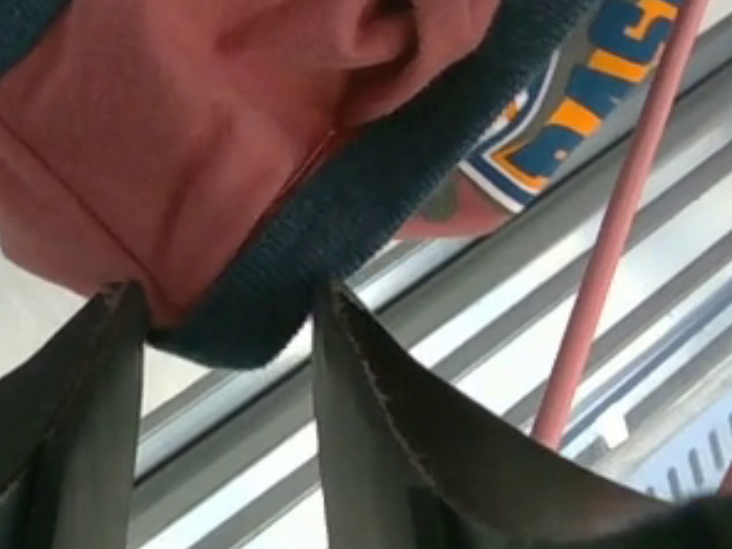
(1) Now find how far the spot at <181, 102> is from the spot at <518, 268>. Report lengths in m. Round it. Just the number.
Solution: 0.19
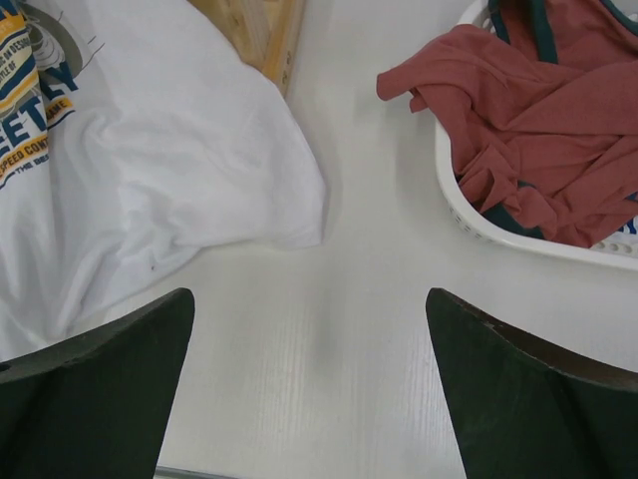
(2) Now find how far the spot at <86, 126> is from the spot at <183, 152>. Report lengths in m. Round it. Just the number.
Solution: 0.09
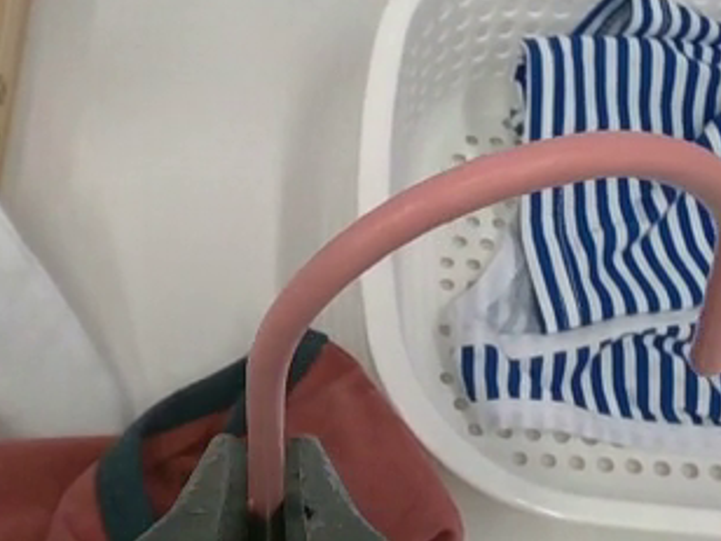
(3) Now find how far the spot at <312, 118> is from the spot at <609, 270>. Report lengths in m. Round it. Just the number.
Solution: 0.15
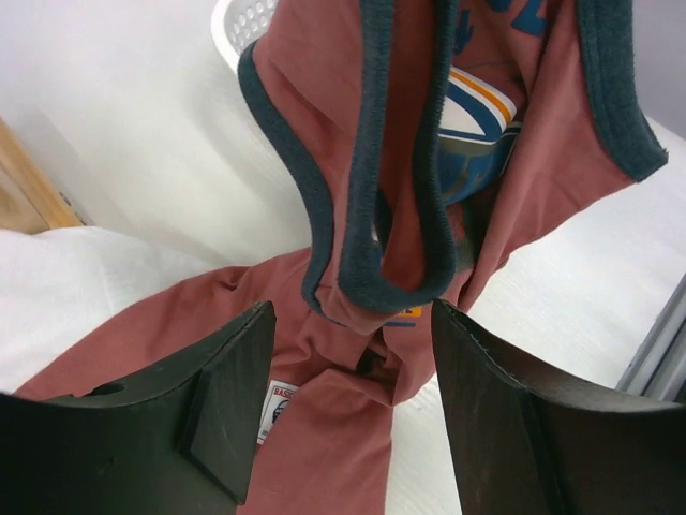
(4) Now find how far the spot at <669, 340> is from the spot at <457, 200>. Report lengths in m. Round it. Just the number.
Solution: 0.27
